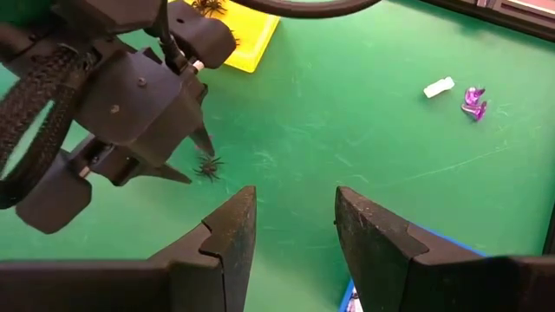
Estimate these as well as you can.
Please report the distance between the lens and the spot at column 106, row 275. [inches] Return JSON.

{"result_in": 1.4}

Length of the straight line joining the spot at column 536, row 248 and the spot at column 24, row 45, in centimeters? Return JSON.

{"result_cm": 43.3}

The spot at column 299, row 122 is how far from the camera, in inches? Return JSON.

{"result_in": 12.7}

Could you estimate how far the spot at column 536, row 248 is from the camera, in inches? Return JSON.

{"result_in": 11.0}

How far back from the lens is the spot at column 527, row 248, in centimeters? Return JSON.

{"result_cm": 27.9}

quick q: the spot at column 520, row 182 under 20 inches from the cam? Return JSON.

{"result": true}

